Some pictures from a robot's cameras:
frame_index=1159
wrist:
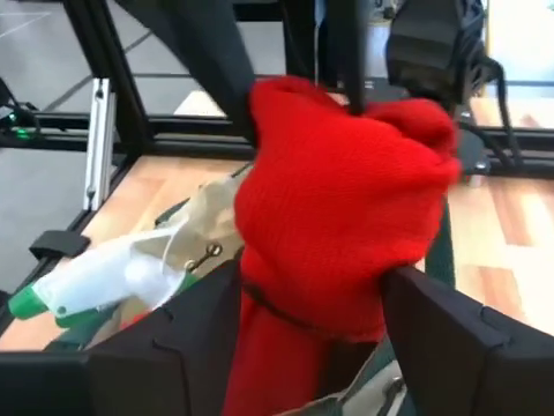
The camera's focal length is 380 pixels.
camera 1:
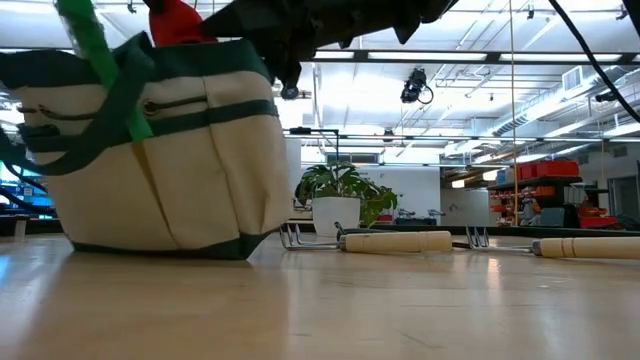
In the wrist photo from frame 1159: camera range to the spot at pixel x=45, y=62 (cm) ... 303
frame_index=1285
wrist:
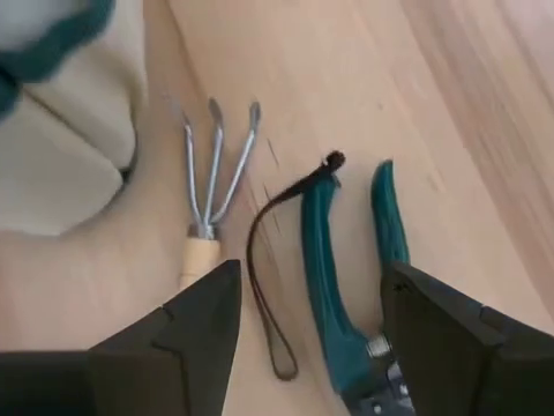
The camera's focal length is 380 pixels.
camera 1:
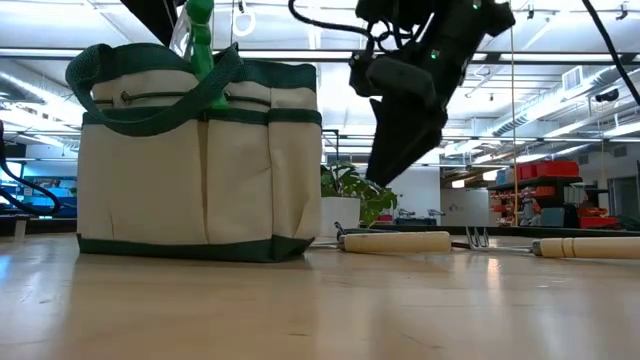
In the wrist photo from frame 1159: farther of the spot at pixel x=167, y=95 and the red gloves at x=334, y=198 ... spot at pixel x=167, y=95
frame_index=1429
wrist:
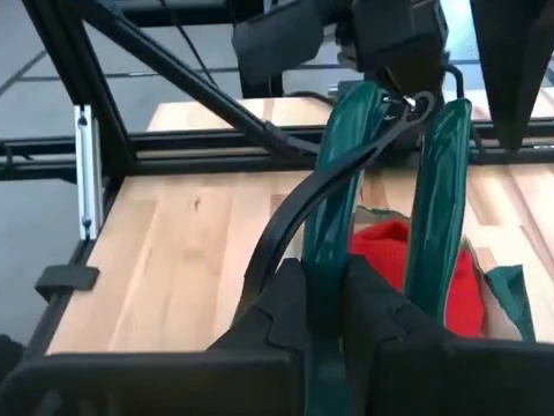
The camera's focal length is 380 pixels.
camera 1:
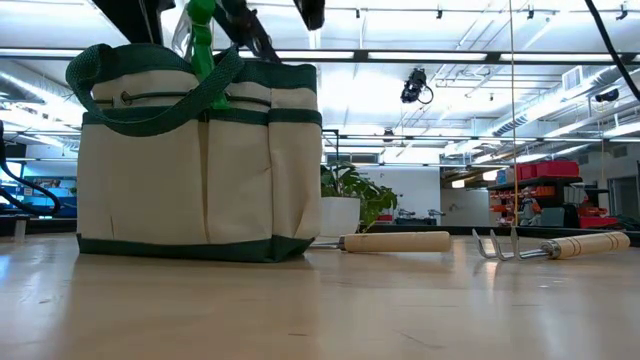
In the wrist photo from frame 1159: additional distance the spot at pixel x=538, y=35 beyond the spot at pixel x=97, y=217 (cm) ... 232
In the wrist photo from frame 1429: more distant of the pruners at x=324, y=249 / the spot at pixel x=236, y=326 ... pruners at x=324, y=249
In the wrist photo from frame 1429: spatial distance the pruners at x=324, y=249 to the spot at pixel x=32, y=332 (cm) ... 36
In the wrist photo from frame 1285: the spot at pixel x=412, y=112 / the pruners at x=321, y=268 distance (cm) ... 9
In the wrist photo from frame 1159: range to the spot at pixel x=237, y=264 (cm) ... 10
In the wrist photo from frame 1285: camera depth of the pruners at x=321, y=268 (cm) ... 17
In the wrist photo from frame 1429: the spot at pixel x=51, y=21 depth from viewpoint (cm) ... 36
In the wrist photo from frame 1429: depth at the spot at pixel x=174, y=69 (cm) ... 39
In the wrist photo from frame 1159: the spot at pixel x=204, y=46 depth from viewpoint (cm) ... 11
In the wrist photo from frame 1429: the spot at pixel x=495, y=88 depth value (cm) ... 18
